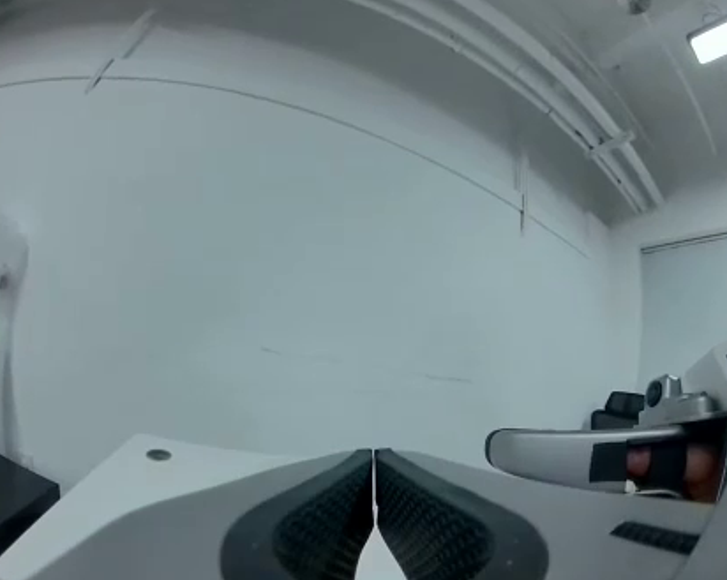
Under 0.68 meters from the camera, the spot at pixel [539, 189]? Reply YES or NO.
NO
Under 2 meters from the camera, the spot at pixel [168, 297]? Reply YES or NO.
YES
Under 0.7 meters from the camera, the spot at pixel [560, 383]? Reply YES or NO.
NO
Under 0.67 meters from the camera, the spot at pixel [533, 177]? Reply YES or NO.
NO
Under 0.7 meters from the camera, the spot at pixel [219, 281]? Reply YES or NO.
NO
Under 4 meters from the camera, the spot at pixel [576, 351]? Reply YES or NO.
YES
